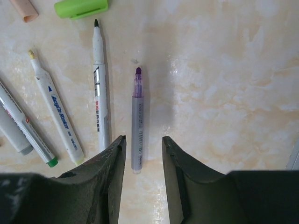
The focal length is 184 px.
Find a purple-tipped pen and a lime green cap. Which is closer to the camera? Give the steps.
Purple-tipped pen: pixel (137, 120), depth ≈ 16.9 cm
Lime green cap: pixel (81, 8), depth ≈ 13.8 cm
Compare the depths: 13.8 < 16.9
Closer: lime green cap
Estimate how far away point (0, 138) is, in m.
0.183
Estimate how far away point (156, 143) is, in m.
0.187
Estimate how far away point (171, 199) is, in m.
0.098
